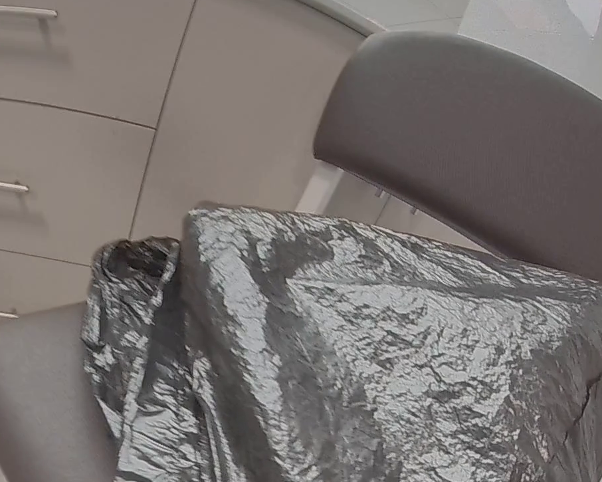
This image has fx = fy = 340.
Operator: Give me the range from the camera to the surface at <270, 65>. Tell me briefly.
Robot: Roughly 45.8 cm from the viewpoint.
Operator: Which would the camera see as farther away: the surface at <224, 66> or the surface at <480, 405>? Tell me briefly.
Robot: The surface at <224, 66>, by depth.
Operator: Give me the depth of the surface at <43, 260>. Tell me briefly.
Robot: That's 42.9 cm.
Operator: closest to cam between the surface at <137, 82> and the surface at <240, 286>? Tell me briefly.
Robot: The surface at <240, 286> is closer to the camera.
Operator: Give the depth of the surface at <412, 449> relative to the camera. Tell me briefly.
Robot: It's roughly 11.1 cm from the lens.
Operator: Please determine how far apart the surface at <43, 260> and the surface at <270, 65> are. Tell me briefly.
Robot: Just about 42.8 cm.
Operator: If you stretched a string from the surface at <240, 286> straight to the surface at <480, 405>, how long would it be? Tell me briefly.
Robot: Around 12.0 cm.
